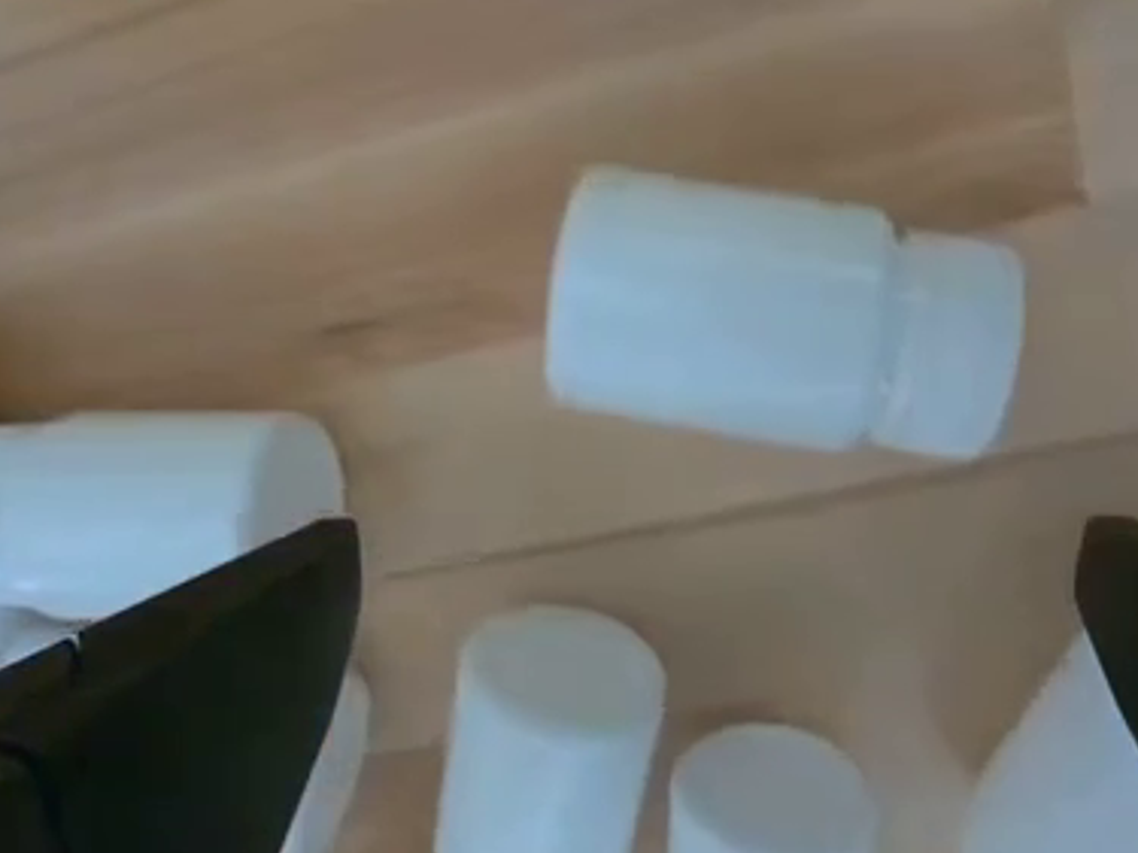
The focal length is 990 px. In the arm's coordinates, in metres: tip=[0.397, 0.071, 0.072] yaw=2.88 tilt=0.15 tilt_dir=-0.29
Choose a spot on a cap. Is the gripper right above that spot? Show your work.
Cap: pixel (778, 821)
Going straight down, the gripper lands at: (744, 400)
Error right in the picture: about 0.010 m
Error up in the picture: about -0.084 m
Picture right, in the arm's axes = (cos(yaw), sin(yaw)) = (cos(2.88), sin(2.88)) = (-0.966, 0.259)
Picture up, in the arm's axes = (-sin(yaw), cos(yaw)) = (-0.259, -0.966)
Move = error right * picture right + error up * picture up = 0.010 * (-0.966, 0.259) + (-0.084) * (-0.259, -0.966) = (0.012, 0.084) m
Goal = tip + move = (0.397, 0.071) + (0.012, 0.084) = (0.409, 0.155) m
Distance to move = sqrt(0.012^2 + 0.084^2) = 0.085 m
Lined up (within 0.02 m)? 0.085 >= 0.02, so no
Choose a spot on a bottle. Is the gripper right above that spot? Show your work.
Bottle: pixel (763, 320)
Going straight down, the gripper lands at: (744, 400)
Error right in the picture: about 0.003 m
Error up in the picture: about 0.013 m
Picture right, in the arm's axes = (cos(yaw), sin(yaw)) = (cos(2.88), sin(2.88)) = (-0.966, 0.259)
Picture up, in the arm's axes = (-sin(yaw), cos(yaw)) = (-0.259, -0.966)
Move = error right * picture right + error up * picture up = 0.003 * (-0.966, 0.259) + 0.013 * (-0.259, -0.966) = (-0.006, -0.012) m
Goal = tip + move = (0.397, 0.071) + (-0.006, -0.012) = (0.391, 0.059) m
Distance to move = sqrt((-0.006)^2 + (-0.012)^2) = 0.013 m
Lined up (within 0.02 m)? 0.013 < 0.02, so yes
